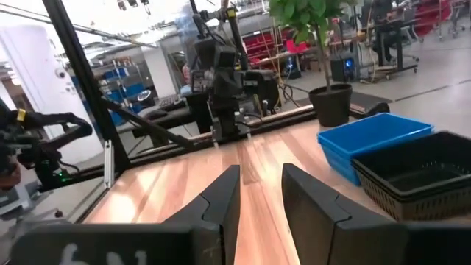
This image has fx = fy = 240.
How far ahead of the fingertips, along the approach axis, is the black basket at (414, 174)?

roughly 24 cm

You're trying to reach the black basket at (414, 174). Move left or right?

right

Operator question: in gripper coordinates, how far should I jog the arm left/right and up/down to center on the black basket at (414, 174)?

28 cm to the right, 14 cm down

